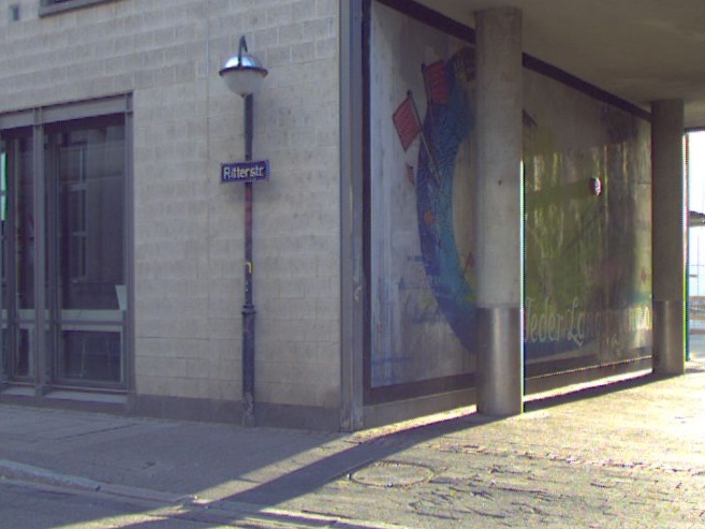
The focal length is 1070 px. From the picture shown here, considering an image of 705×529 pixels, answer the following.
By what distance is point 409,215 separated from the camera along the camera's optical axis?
1109 cm

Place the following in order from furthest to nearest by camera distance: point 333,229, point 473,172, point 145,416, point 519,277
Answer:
1. point 519,277
2. point 473,172
3. point 145,416
4. point 333,229

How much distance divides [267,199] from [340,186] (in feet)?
2.81

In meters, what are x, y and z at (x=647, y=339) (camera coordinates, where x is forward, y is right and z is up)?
(18.02, 4.86, -1.21)

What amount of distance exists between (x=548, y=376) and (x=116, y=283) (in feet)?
18.9

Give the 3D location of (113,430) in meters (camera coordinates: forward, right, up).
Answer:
(10.10, -2.31, -1.55)

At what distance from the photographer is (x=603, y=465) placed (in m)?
8.28

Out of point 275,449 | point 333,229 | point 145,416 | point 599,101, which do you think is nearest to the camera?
point 275,449

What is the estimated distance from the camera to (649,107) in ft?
59.8

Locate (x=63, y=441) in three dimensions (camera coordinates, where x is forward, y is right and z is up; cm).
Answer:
(957, -265, -156)

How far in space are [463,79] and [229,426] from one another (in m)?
4.66

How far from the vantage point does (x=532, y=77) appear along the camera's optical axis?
13.9m

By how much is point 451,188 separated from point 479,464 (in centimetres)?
410

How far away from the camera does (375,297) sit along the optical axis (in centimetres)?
1045

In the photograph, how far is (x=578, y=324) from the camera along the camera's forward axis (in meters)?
15.2

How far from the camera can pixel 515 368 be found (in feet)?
37.7

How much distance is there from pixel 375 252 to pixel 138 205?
2.78 m

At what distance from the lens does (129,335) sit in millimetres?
11584

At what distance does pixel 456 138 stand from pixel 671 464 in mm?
4838

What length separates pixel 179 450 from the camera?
30.3ft

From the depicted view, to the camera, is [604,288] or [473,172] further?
[604,288]

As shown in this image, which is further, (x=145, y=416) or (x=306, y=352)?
(x=145, y=416)

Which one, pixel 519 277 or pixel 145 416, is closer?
pixel 145 416
